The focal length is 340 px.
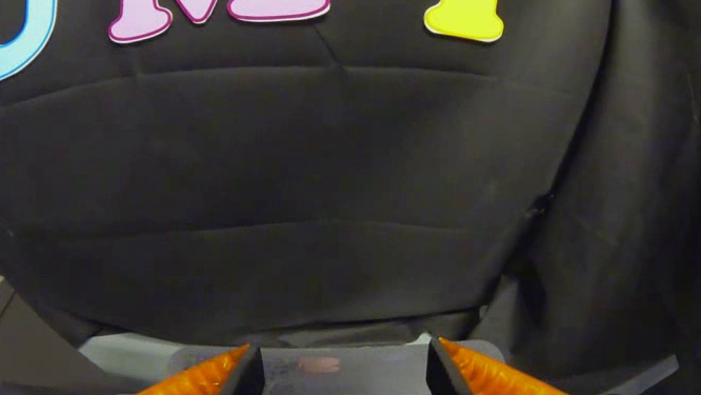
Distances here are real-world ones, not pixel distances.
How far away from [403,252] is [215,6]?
68.9 centimetres

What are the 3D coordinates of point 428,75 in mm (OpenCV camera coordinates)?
(133, -239, 543)

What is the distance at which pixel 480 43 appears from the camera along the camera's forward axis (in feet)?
1.697

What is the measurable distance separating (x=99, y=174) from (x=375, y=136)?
527mm

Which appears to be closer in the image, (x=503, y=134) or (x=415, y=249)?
(x=503, y=134)

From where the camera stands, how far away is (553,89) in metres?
0.585

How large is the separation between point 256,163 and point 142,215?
0.272 meters

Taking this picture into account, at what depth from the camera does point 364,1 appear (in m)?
0.451

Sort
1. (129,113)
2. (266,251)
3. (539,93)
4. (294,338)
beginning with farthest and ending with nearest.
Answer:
(294,338) > (266,251) > (539,93) > (129,113)

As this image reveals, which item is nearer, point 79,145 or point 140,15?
point 140,15

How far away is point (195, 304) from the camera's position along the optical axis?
788 millimetres

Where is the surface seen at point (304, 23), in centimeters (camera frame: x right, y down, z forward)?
(-6.8, -30.4, 46.1)

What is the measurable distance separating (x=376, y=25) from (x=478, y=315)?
3.388 feet

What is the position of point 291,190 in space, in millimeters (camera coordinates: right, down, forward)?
(-110, -16, 635)

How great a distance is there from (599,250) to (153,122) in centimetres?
94.1

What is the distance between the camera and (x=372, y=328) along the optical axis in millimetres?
1040

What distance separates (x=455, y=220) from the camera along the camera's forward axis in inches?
29.75

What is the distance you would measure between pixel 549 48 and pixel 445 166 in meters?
0.357

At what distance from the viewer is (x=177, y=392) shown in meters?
0.095

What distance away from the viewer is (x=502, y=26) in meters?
0.499

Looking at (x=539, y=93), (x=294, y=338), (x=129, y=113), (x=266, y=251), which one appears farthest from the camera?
(x=294, y=338)

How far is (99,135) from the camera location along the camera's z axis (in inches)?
19.13

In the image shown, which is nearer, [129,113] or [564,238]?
[129,113]
